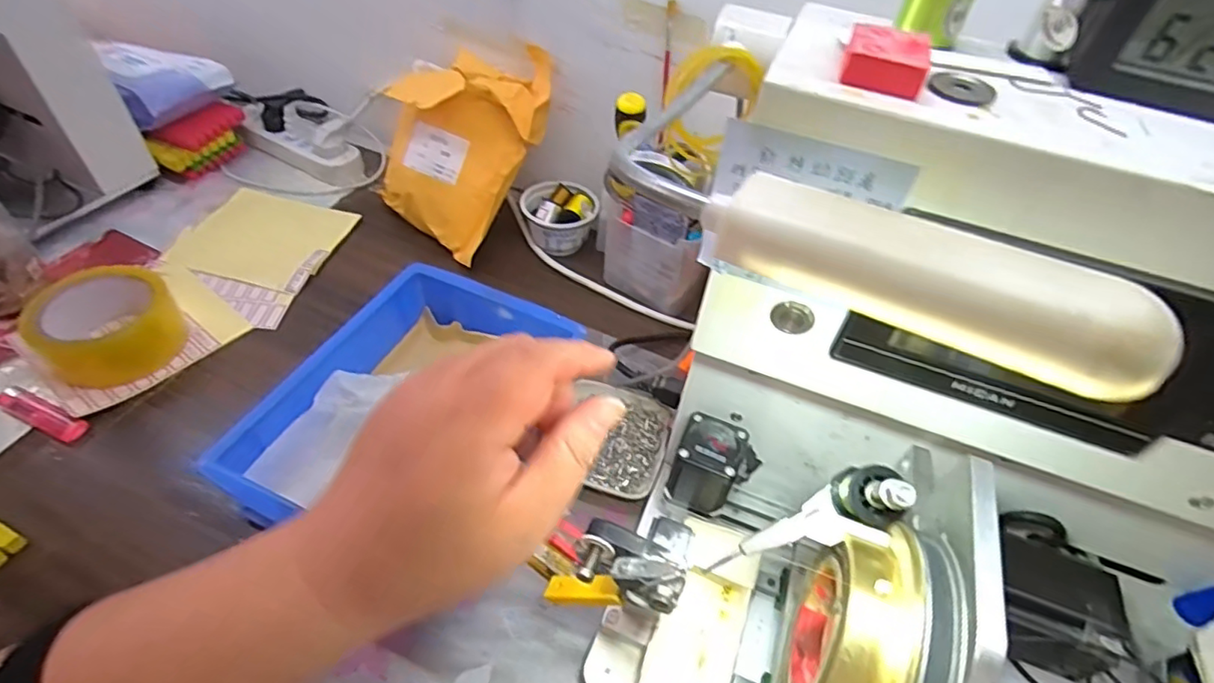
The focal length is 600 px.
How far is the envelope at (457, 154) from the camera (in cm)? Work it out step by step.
Opposite edges: (466, 50), (466, 268)
Actual size ≈ 22.6 cm
Size in pixels = 268 - 50 = 218 px
Depth = focal length · actual size / size in pixels = 600 · 22.6 / 218 = 62.2 cm
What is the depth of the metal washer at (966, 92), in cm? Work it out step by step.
Opposite edges: (927, 82), (996, 97)
Actual size ≈ 2.7 cm
Size in pixels = √((996 - 927)² + (97 - 82)²) = 71 px
Depth = focal length · actual size / size in pixels = 600 · 2.7 / 71 = 22.8 cm
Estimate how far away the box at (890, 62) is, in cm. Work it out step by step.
Opposite edges: (844, 50), (929, 71)
Actual size ≈ 3.3 cm
Size in pixels = √((929 - 844)² + (71 - 50)²) = 88 px
Depth = focal length · actual size / size in pixels = 600 · 3.3 / 88 = 22.5 cm
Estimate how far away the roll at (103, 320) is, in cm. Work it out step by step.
Opposite edges: (17, 329), (188, 329)
Actual size ≈ 15.4 cm
Size in pixels = 188 - 17 = 171 px
Depth = focal length · actual size / size in pixels = 600 · 15.4 / 171 = 54.0 cm
